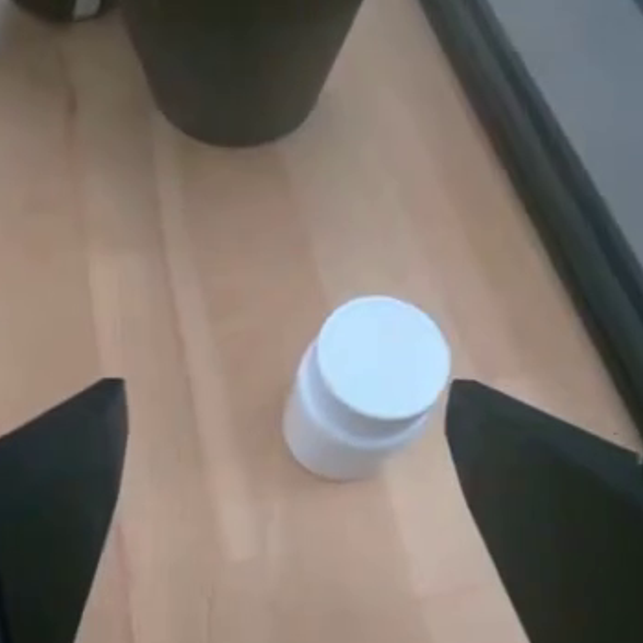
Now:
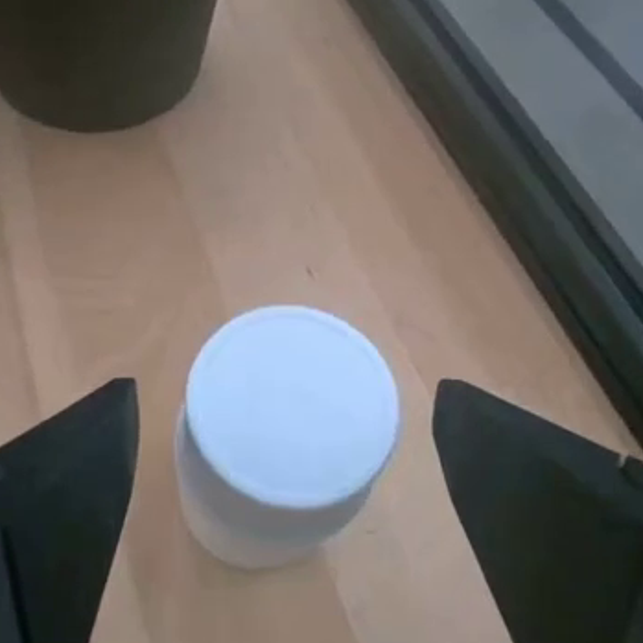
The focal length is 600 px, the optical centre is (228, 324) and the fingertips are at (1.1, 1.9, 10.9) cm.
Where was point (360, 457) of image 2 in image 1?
[418, 402]
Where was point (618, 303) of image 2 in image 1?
[627, 310]
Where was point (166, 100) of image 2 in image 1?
[290, 122]
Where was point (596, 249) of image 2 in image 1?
[614, 264]
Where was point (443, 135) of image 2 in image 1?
[505, 162]
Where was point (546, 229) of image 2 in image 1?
[574, 242]
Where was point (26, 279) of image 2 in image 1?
[178, 270]
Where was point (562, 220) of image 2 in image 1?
[590, 236]
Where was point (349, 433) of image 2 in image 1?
[413, 386]
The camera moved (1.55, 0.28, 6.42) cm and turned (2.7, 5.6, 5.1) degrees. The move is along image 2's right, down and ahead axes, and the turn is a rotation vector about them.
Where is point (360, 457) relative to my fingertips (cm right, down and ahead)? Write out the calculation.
Match in image 1: (418, 402)
Lens distortion: small
With the camera's turn undone = (418, 402) rotated by (-2.7, -5.6, -5.1) degrees = (364, 414)
Parallax in y = 414 − 457 = -43 px
Pixels from centre = 414 − 324 = 90 px
Depth = (focal length × move down − pixels from centre × move ahead) / parallax = (600 × 0.28 − 90 × 6.42) / (-43) = (168 − 577.8) / (-43) = -409.8 / (-43) = 9.5 cm
Right of the camera = (x − centre x) × depth / focal length = (360 − 228) × 9.5 / 600 = 2.1 cm
Down from the camera = (y − centre y) × depth / focal length = (457 − 324) × 9.5 / 600 = 2.1 cm
From the fingertips = (right, down, depth) − fingertips = (2.1, 2.1, 9.5) − (1.1, 1.9, 10.9) = (1.0, 0.2, -1.4) cm
Would the fingertips close on that exact spot? yes
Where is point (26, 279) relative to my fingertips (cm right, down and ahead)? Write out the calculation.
Match in image 1: (178, 270)
Lens distortion: small
With the camera's turn undone = (178, 270) rotated by (-2.7, -5.6, -5.1) degrees = (115, 305)
Parallax in x = 115 − 26 = 89 px
Pixels from centre = 115 − 228 = -113 px
Depth = (focal length × move right − pixels from centre × move ahead) / parallax = (600 × 1.55 − (-113) × 6.42) / 89 = (930 − (-725.46)) / 89 = 1655.46 / 89 = 18.6 cm
Right of the camera = (x − centre x) × depth / focal length = (26 − 228) × 18.6 / 600 = -6.3 cm
Down from the camera = (y − centre y) × depth / focal length = (279 − 324) × 18.6 / 600 = -1.4 cm
From the fingertips = (right, down, depth) − fingertips = (-6.3, -1.4, 18.6) − (1.1, 1.9, 10.9) = (-7.4, -3.3, 7.7) cm
Would the fingertips close on that exact spot? no
